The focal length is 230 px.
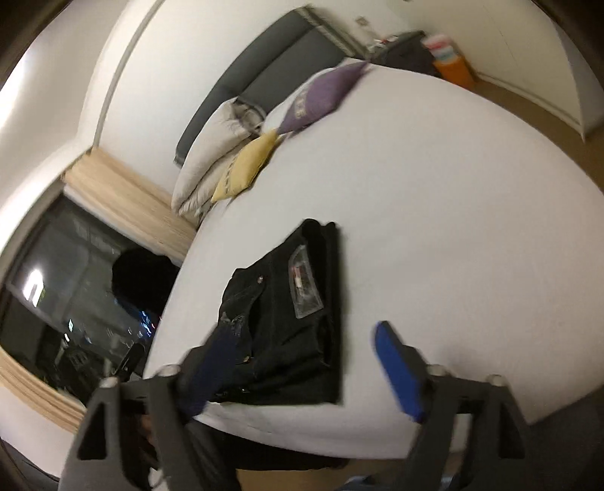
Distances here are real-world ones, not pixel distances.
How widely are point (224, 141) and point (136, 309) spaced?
1788 millimetres

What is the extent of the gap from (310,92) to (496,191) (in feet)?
3.39

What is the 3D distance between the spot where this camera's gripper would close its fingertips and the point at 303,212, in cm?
49.2

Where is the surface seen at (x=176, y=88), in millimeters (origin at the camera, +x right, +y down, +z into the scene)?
(-1415, -1945, 1809)

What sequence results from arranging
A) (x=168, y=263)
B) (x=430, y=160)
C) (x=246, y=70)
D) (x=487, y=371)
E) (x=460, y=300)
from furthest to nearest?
(x=168, y=263), (x=246, y=70), (x=430, y=160), (x=460, y=300), (x=487, y=371)

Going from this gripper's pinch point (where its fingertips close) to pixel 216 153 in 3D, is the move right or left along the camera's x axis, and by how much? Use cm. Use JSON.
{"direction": "left", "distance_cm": 69.7}

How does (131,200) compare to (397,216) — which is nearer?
(397,216)

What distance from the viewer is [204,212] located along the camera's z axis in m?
2.20

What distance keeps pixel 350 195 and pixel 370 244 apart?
162mm

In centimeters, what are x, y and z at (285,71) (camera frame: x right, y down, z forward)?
(-14.6, -172.9, 160.9)

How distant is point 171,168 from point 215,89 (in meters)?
1.32

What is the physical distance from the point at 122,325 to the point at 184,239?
1.42 meters

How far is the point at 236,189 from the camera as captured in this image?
124.1 cm

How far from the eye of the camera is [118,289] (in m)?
1.80

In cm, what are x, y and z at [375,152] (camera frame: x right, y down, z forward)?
(17.3, -25.8, 49.2)

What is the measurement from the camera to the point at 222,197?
138.2 cm

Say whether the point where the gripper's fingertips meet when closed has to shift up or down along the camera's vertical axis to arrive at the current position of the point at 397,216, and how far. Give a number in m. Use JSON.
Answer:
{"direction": "up", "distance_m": 0.110}

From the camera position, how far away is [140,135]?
220.8 cm

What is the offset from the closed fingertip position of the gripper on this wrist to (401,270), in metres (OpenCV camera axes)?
(0.131, -0.026, 0.165)

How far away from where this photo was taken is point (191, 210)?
2.13m

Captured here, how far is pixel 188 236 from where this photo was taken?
2.81 meters

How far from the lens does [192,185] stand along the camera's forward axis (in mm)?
1913

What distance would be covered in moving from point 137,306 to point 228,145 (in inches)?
68.43

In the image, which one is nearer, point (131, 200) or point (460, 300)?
point (460, 300)

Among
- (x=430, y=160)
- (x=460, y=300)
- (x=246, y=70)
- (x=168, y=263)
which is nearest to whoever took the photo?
(x=460, y=300)

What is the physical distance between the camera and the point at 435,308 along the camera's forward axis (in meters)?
0.23
